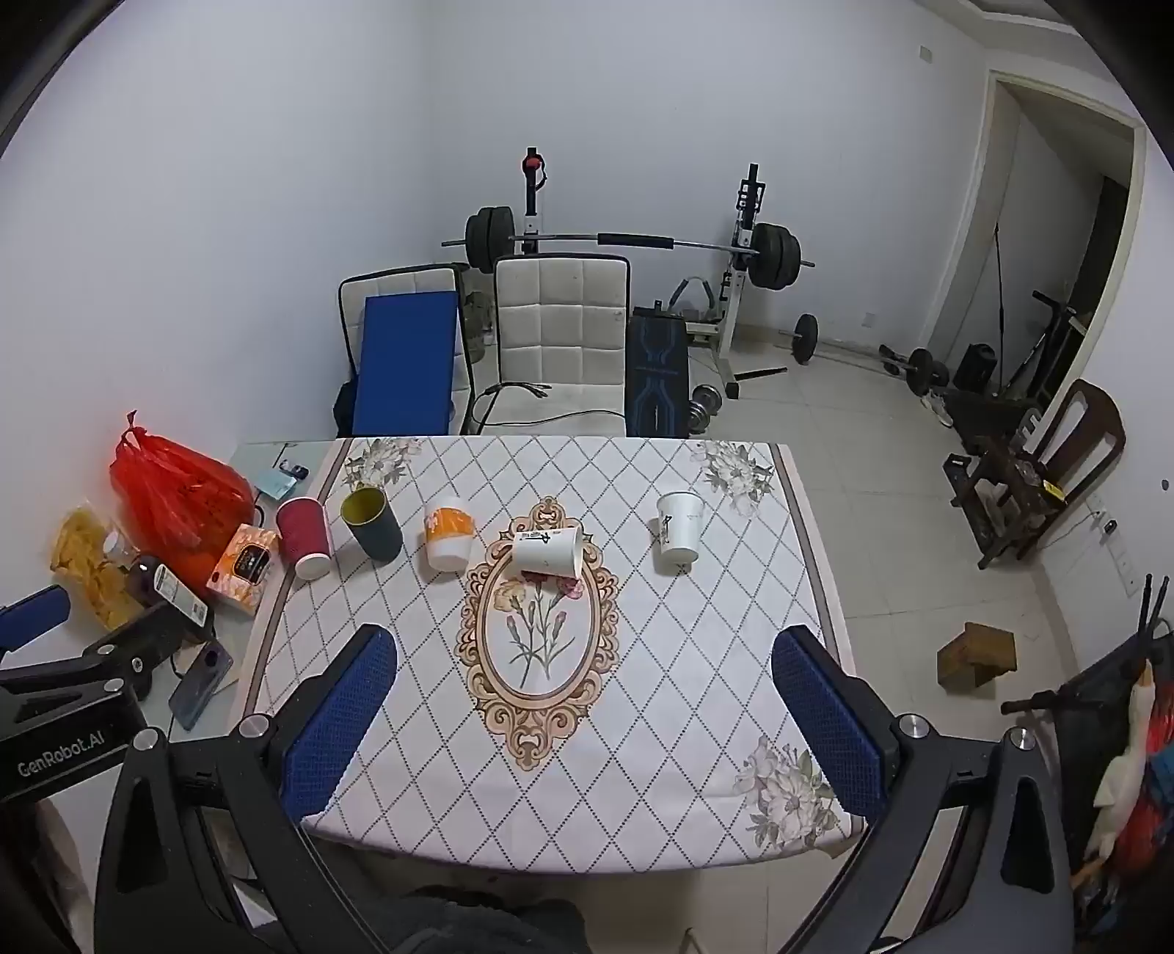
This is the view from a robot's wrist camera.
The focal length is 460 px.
When the orange-and-white cup at column 450, row 528 is moved to the white paper cup at column 682, row 508, does it go right or left in the photo? Return JSON.
Answer:
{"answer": "right"}
Is the orange-and-white cup at column 450, row 528 too wide to go between the gripper's fingers at their full opening of 4 cm? Return JSON.
Answer:
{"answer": true}
